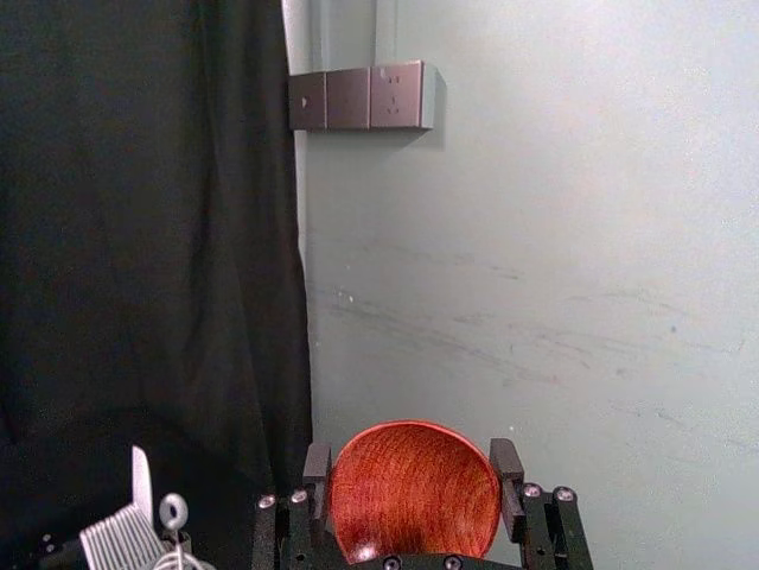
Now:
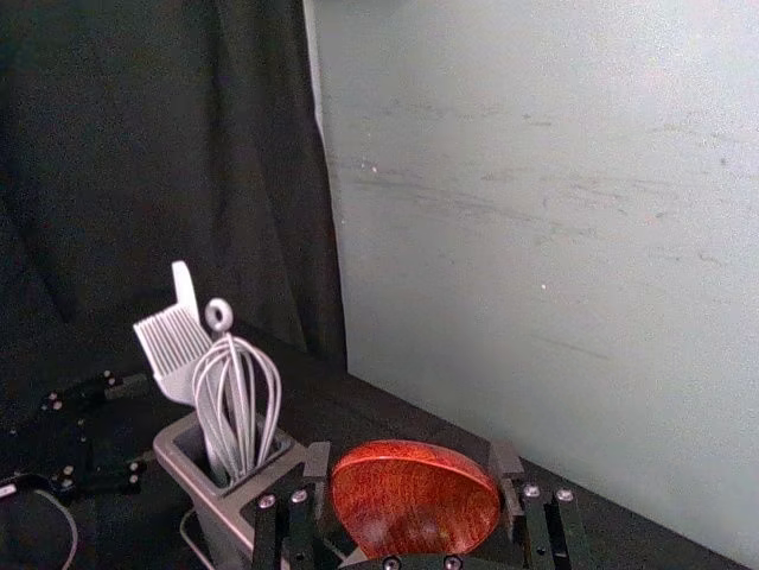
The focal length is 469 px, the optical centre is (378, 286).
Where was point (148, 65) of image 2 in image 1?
[143, 194]
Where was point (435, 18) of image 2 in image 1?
[415, 174]
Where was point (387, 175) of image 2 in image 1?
[363, 305]
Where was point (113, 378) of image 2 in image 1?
[52, 544]
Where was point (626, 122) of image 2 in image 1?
[586, 285]
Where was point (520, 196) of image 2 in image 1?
[489, 339]
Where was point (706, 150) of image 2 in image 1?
[658, 317]
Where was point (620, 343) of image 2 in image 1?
[587, 492]
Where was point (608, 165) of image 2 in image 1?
[571, 321]
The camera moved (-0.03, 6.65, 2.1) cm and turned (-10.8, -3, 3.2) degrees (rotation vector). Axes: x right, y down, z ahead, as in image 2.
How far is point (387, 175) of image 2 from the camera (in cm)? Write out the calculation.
Same point in image 1: (363, 305)
Lens distortion: small
With the camera's turn undone = (363, 305) rotated by (10.8, 3, -3.2) degrees = (386, 216)
Shift in y = 216 - 175 = 41 px
Pixels from centre = 216 - 286 = -70 px
Depth = (focal length * move down - pixels from centre * move ahead) / shift = (469 * 6.65 - (-70) * 2.1) / 41 = (3118.85 - (-147)) / 41 = 3265.85 / 41 = 79.7 cm
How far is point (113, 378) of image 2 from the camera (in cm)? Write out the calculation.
Same point in image 1: (52, 544)
Lens distortion: small
With the camera's turn undone = (52, 544) rotated by (10.8, 3, -3.2) degrees = (122, 447)
Shift in y = 447 - 378 = 69 px
Pixels from centre = 447 - 286 = 161 px
Depth = (focal length * move down - pixels from centre * move ahead) / shift = (469 * 6.65 - 161 * 2.1) / 69 = (3118.85 - 338.1) / 69 = 2780.75 / 69 = 40.3 cm
